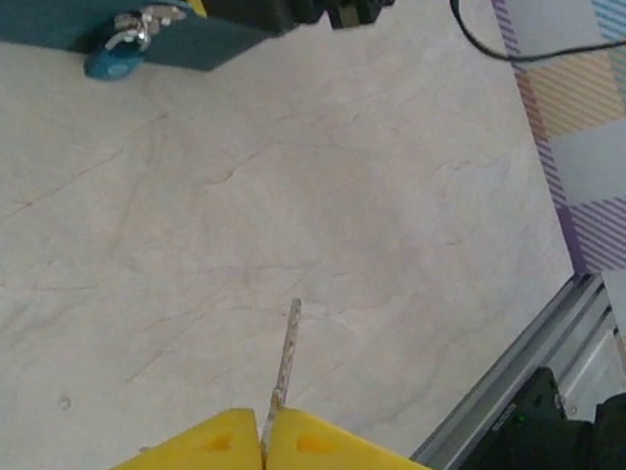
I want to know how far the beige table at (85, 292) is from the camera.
About 28.7 cm.
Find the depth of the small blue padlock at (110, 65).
About 29.5 cm.
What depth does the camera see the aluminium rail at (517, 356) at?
About 59.2 cm.
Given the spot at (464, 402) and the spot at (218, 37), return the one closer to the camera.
The spot at (218, 37).
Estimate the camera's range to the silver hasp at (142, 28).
About 27.4 cm.
